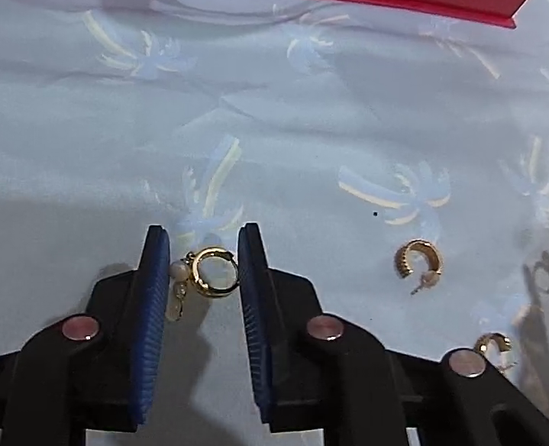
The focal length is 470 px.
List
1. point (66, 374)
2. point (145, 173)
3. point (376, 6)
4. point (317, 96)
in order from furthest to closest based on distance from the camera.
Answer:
point (376, 6) → point (317, 96) → point (145, 173) → point (66, 374)

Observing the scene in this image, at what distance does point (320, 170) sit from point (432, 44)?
0.113 metres

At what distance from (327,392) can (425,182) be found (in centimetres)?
13.3

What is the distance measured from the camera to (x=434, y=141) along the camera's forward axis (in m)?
0.201

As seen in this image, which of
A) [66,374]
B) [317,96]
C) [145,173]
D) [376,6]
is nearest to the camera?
[66,374]

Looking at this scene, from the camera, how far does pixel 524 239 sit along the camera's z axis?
0.193 metres

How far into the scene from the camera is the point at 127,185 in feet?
0.506

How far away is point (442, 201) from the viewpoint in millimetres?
189

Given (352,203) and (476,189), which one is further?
(476,189)

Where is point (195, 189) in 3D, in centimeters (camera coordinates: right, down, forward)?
(-2.7, -1.2, 16.1)

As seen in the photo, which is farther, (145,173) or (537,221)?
(537,221)

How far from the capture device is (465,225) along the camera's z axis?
7.34 inches

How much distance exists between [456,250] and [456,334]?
0.034 meters

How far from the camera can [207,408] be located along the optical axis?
13.4 cm

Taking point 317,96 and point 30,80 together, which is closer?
point 30,80

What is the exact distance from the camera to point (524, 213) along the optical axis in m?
0.199

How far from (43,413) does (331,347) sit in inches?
1.88

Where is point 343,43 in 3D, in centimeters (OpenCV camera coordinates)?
(3.5, -8.3, 21.1)

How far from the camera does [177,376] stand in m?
0.135

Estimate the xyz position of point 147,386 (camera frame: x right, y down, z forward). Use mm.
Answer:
(-20, 28, 73)

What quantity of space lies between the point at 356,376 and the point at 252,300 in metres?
0.031

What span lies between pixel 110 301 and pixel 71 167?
0.082 m

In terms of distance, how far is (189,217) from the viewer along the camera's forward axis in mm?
156
